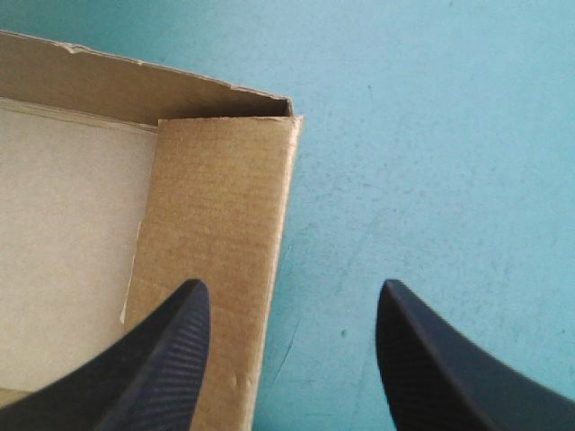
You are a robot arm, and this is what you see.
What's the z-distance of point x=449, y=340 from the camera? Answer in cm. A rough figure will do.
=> About 9 cm.
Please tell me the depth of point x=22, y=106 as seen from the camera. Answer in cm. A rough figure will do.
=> Looks like 27 cm.
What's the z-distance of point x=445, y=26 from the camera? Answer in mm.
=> That's 321 mm.
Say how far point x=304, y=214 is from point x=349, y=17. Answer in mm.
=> Around 141 mm.
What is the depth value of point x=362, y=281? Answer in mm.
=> It's 303 mm away.
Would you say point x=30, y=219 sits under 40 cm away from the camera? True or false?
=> true
